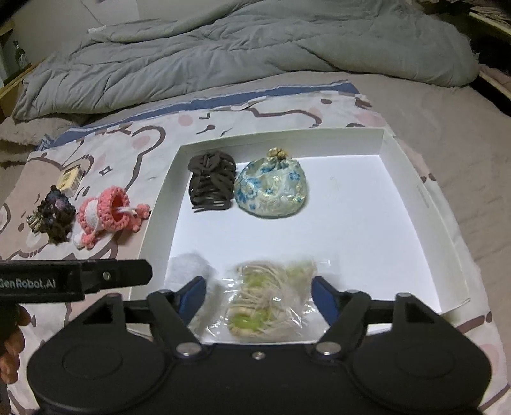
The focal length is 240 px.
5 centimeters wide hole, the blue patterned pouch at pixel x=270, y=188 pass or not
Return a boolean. false
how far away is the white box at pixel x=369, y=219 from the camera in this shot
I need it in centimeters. 26.7 centimeters
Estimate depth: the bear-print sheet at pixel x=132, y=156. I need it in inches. 15.6 inches
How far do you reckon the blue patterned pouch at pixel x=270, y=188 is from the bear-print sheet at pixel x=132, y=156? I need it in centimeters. 29.8 centimeters
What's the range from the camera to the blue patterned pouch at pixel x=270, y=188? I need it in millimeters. 278 millimeters
